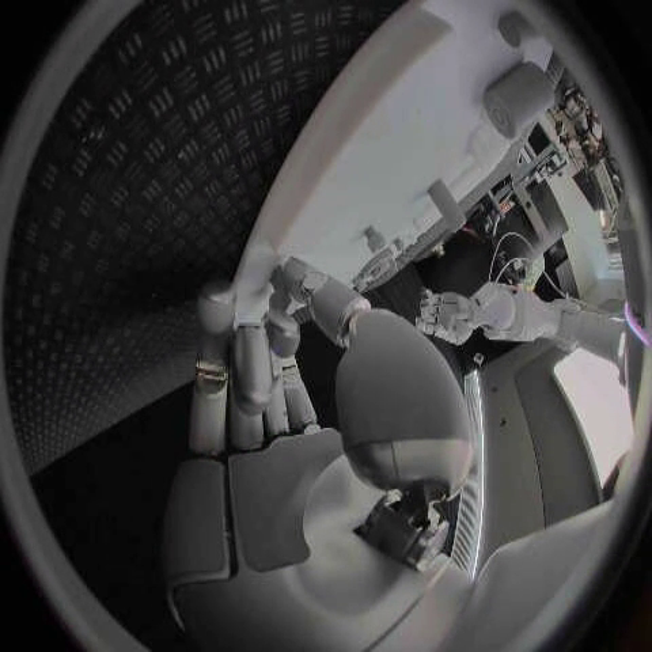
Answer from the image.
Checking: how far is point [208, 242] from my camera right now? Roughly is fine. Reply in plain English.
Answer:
Maybe 8 centimetres.
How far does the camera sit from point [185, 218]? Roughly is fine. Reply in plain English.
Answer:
The depth is 6 centimetres.
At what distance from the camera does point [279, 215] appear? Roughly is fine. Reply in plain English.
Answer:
Maybe 8 centimetres.
